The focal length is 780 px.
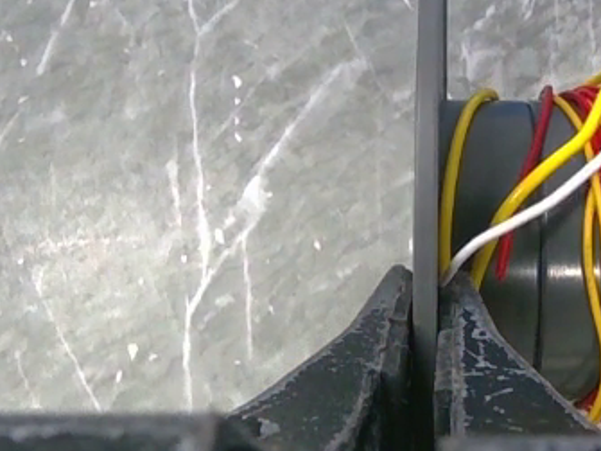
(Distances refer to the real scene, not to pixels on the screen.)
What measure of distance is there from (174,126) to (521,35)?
0.191 metres

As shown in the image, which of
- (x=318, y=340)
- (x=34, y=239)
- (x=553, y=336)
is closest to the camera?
(x=553, y=336)

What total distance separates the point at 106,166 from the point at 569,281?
30.6 cm

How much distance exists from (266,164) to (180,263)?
0.065 meters

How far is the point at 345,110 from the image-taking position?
41.2 cm

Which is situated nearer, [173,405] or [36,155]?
[173,405]

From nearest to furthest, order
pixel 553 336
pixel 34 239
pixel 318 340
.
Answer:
pixel 553 336 < pixel 318 340 < pixel 34 239

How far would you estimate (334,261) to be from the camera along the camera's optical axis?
1.302 feet

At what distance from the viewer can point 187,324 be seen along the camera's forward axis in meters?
0.400

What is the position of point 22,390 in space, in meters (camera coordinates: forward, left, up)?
(0.403, 0.127, -0.077)

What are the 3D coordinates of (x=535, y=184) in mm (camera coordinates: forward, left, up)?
(150, -47, 8)

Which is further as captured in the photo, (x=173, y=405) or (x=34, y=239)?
(x=34, y=239)

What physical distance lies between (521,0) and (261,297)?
8.38 inches

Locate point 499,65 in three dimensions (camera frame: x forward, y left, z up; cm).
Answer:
(40.7, -10.8, 8.7)

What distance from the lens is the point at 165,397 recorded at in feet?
1.292

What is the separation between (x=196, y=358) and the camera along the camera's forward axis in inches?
15.59

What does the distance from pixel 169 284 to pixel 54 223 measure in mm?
66

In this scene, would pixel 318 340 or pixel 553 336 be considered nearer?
pixel 553 336

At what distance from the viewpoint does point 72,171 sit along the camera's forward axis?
0.423m

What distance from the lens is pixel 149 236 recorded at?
41.1 cm

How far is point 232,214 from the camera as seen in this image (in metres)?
0.408

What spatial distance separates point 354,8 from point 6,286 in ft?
0.736

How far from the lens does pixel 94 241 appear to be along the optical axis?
414mm
